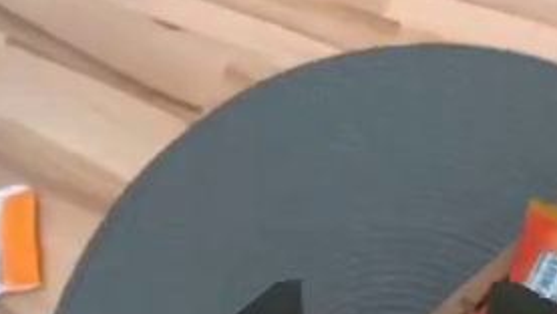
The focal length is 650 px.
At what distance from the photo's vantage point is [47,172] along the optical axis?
1.287 ft

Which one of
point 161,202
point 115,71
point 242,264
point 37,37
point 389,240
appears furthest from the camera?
point 37,37

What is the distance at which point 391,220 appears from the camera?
31.0 cm

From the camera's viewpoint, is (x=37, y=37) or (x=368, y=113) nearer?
(x=368, y=113)

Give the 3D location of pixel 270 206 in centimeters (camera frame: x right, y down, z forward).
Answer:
(-0.3, 2.5, 33.4)

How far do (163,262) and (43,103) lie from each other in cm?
13.5

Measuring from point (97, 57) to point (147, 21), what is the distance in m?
0.037

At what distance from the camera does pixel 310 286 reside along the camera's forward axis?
12.32 inches

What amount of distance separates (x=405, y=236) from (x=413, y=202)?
0.017 metres

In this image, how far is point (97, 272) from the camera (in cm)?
35.7

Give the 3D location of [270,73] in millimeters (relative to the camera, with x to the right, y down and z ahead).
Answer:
(-3, -45, 362)

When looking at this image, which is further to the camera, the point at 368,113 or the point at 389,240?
the point at 368,113

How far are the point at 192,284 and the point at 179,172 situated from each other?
62 mm

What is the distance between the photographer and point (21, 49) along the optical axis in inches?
16.94

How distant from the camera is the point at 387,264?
0.303m

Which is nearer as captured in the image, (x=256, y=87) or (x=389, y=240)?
(x=389, y=240)

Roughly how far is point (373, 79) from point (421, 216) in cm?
7.8

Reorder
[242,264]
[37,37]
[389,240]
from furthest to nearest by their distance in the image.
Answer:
1. [37,37]
2. [242,264]
3. [389,240]

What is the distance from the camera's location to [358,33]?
1.151ft

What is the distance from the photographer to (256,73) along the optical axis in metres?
0.365

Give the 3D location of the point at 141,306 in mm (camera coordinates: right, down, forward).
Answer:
(-70, 78, 341)

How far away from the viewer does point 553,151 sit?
29.2cm

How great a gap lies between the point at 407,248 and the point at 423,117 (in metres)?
0.066
